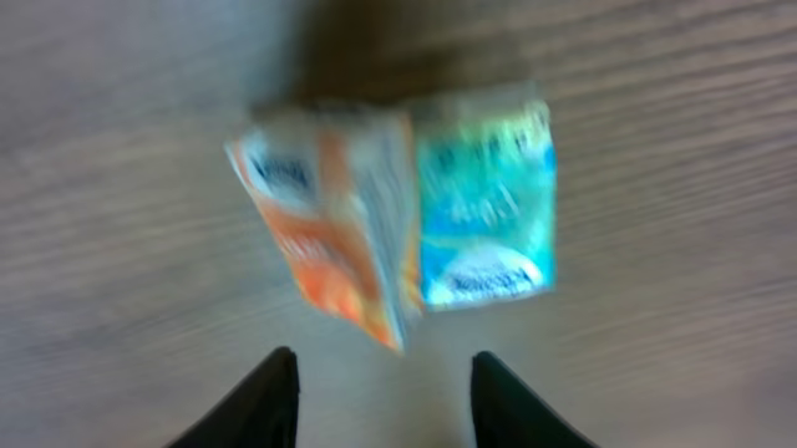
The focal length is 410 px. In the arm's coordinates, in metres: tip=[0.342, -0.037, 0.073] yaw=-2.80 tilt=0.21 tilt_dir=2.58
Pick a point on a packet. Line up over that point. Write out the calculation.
Packet: pixel (321, 162)
Where the gripper would land: (382, 284)
Offset right in the image ≈ -0.014 m
Offset up in the image ≈ 0.038 m
Image right, in the arm's axes = (cos(yaw), sin(yaw)) = (cos(-2.80), sin(-2.80)) = (-0.942, -0.335)
Image up, in the arm's axes = (-sin(yaw), cos(yaw)) = (0.335, -0.942)
Move = offset right · image right + offset up · image up = -0.014 · (-0.942, -0.335) + 0.038 · (0.335, -0.942) = (0.026, -0.031) m
New position = tip + move = (0.342, -0.037) + (0.026, -0.031) = (0.368, -0.068) m
Length of the move = √(0.026² + (-0.031)²) = 0.040 m
Already lined up (within 0.02 m)? 0.040 ≥ 0.02, so no
